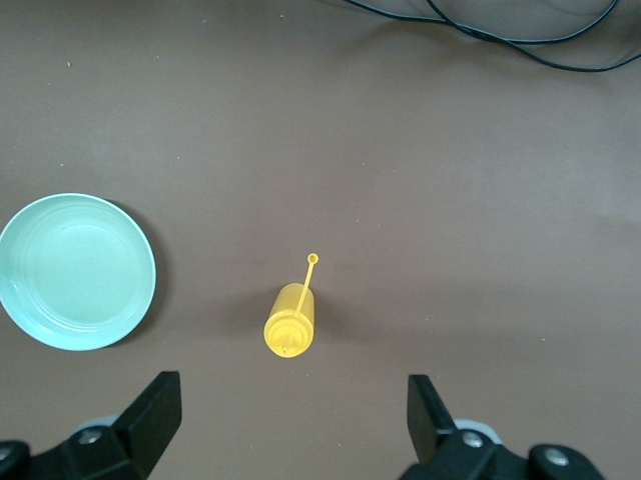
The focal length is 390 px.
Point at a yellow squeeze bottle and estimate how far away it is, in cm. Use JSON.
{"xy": [290, 322], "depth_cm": 36.5}
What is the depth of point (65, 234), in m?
0.492
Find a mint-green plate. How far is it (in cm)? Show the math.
Pixel: (78, 267)
Endpoints: (78, 194), (78, 349)
Apparent span = 349 − 194 = 155 px
Actual span ≈ 19.7 cm
Distance = focal length × actual span ÷ apparent span = 390 × 19.7 ÷ 155 = 49.6 cm
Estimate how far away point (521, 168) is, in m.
0.506
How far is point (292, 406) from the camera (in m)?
0.527
